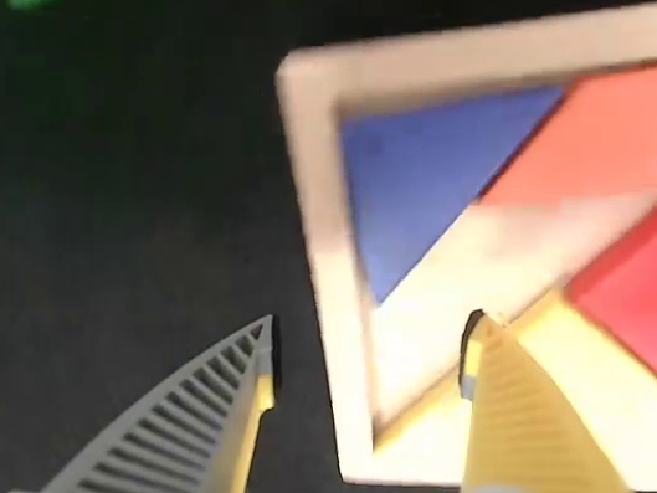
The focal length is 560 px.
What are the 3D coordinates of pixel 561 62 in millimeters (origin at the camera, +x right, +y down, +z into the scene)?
(45, -36, 112)

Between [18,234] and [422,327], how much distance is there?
11.3 centimetres

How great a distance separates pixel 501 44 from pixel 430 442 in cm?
10.4

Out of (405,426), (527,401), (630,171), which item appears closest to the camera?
(527,401)

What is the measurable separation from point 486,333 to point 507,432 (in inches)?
1.20

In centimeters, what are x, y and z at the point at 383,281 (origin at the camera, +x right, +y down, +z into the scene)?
(1.4, 0.9, 14.1)

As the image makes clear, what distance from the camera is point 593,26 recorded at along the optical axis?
0.108 meters

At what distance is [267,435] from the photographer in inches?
6.70

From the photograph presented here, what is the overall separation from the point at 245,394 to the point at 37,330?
9.5 cm

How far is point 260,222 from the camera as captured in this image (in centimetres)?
14.3

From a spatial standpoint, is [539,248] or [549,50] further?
[539,248]

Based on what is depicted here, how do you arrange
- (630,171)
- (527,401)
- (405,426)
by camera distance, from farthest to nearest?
1. (405,426)
2. (630,171)
3. (527,401)

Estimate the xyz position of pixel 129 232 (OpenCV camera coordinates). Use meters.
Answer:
(-0.053, -0.004, 0.149)

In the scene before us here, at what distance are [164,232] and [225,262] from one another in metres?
0.018

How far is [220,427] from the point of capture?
9.3 cm

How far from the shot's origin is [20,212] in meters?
0.151

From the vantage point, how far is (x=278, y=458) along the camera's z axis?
0.173 metres

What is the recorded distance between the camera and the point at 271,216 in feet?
0.464

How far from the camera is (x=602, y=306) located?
131 millimetres

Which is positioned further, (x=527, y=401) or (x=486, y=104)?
(x=486, y=104)

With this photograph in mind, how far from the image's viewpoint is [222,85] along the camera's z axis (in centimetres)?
13.0

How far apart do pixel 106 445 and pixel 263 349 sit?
3.6 centimetres
